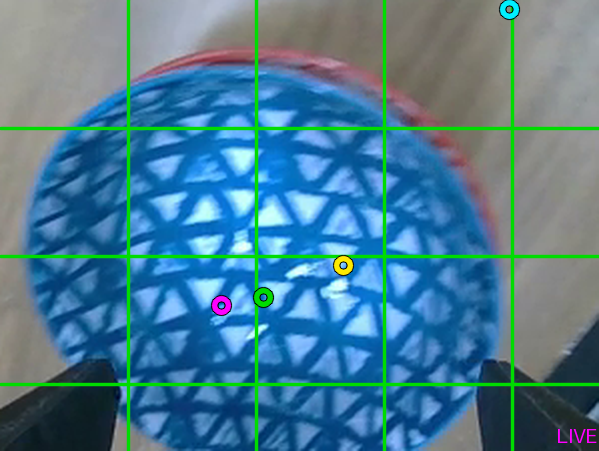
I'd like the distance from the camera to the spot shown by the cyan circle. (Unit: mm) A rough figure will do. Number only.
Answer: 221
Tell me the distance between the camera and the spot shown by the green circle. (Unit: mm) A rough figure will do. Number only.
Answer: 242
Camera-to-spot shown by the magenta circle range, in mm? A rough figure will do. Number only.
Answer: 241
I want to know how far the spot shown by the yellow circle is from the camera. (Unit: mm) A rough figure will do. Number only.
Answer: 234
